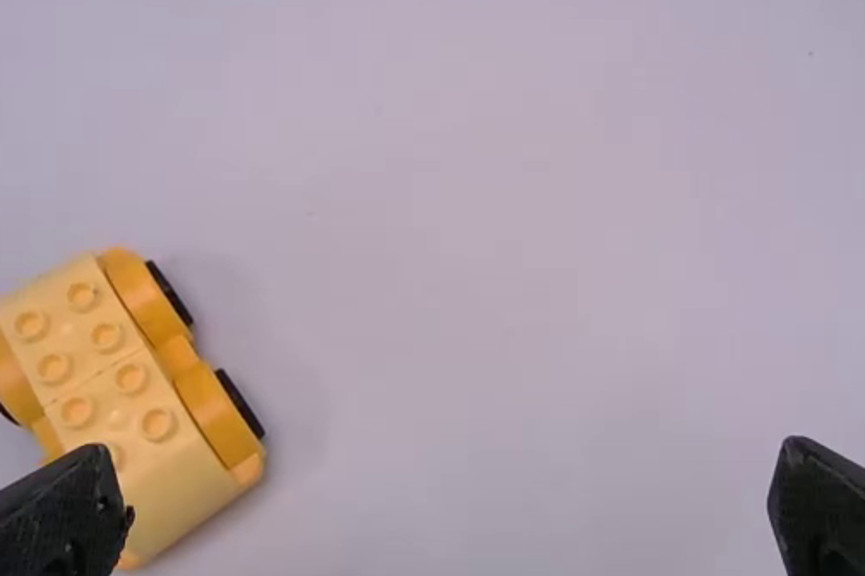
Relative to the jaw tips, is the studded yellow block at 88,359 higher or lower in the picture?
In the picture, the studded yellow block at 88,359 appears higher than the jaw tips.
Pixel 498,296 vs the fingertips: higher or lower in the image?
In the image, pixel 498,296 appears higher than the fingertips.
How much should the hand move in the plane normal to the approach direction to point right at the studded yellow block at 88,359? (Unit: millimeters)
The gripper should go 103 millimeters left and 44 millimeters down.
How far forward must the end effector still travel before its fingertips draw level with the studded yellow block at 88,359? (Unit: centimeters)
Approximately 8.7 centimeters.
